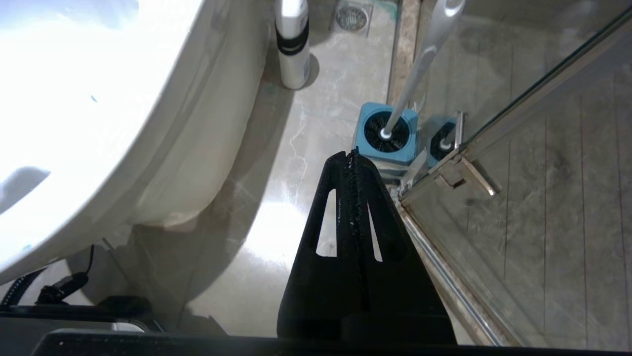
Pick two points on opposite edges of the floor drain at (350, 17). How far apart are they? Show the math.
Real span ≈ 8.4 cm
Endpoints: (336, 15), (367, 21)
Span in the image = √((367 - 336)² + (21 - 15)²) = 32 px
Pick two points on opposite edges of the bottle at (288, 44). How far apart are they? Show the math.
Real span ≈ 6.2 cm
Endpoints: (277, 45), (308, 43)
Span in the image = √((308 - 277)² + (45 - 43)²) = 31 px
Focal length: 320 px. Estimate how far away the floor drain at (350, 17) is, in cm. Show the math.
Depth = focal length · real span / span in the image = 320 · 8.4 / 32 = 84.0 cm
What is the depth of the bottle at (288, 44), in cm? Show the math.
Depth = focal length · real span / span in the image = 320 · 6.2 / 31 = 64.0 cm
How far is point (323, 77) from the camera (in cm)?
77.8
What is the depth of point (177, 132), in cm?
36.7
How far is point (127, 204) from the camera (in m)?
0.356
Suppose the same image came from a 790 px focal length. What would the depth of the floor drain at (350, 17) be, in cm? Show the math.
Depth = focal length · real span / span in the image = 790 · 8.4 / 32 = 207.4 cm
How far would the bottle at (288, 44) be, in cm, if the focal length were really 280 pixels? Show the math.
Depth = focal length · real span / span in the image = 280 · 6.2 / 31 = 56.0 cm
